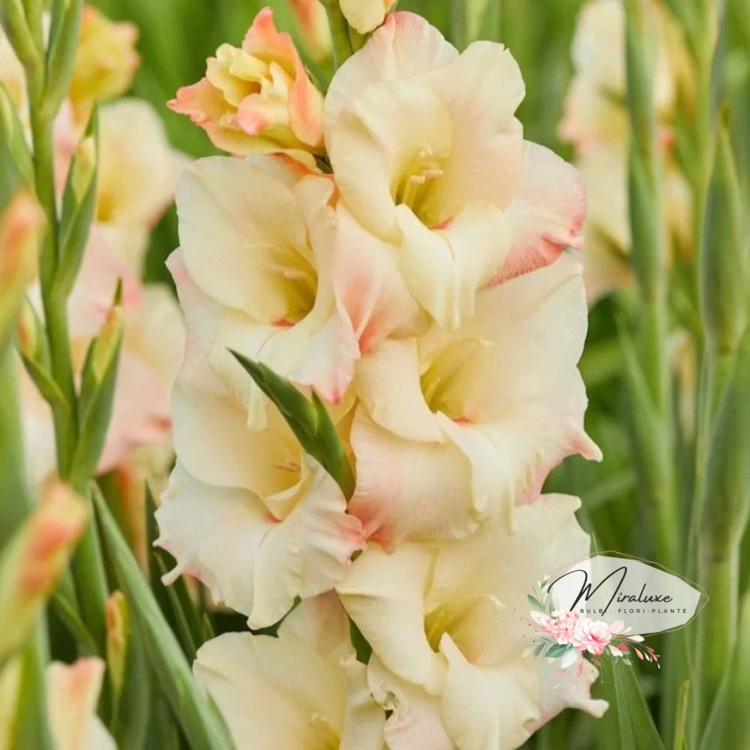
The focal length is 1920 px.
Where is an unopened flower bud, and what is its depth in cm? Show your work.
Pixel: (257, 97)
Edge pixels: (206, 70), (322, 133)
Apparent size = √((322 − 206)² + (133 − 70)²) = 132 px
Actual size ≈ 5.7 cm
Distance from the camera = focal length × actual size ÷ apparent size = 1920 × 5.7 ÷ 132 = 82.9 cm
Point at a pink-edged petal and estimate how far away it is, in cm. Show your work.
Pixel: (259, 542)
Edge pixels: (160, 530), (361, 548)
Apparent size = √((361 − 160)² + (548 − 530)²) = 202 px
Actual size ≈ 8.9 cm
Distance from the camera = focal length × actual size ÷ apparent size = 1920 × 8.9 ÷ 202 = 84.6 cm
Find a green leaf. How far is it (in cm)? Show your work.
Pixel: (97, 394)
Edge pixels: (75, 485), (118, 284)
Apparent size = √((118 − 75)² + (485 − 284)²) = 206 px
Actual size ≈ 10.2 cm
Distance from the camera = focal length × actual size ÷ apparent size = 1920 × 10.2 ÷ 206 = 95.1 cm
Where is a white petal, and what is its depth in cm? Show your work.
Pixel: (394, 610)
Edge pixels: (372, 544), (427, 690)
Apparent size = √((427 − 372)² + (690 − 544)²) = 156 px
Actual size ≈ 6.9 cm
Distance from the camera = focal length × actual size ÷ apparent size = 1920 × 6.9 ÷ 156 = 84.9 cm
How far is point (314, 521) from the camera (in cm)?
83.0
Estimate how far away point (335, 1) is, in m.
0.852
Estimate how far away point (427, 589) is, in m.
0.889
